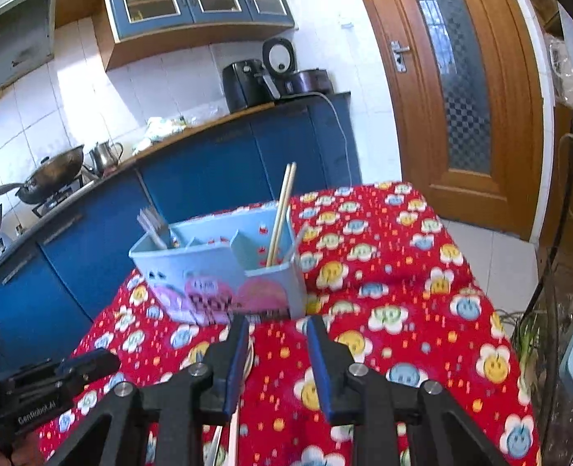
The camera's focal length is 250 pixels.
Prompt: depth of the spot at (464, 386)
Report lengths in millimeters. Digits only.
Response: 137

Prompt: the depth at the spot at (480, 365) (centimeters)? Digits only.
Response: 14.4

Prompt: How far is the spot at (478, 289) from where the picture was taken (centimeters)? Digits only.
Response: 24.1

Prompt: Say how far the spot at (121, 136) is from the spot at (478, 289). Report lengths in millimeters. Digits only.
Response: 1373

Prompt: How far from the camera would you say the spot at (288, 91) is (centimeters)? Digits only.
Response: 128.6

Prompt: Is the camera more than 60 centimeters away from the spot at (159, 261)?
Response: no

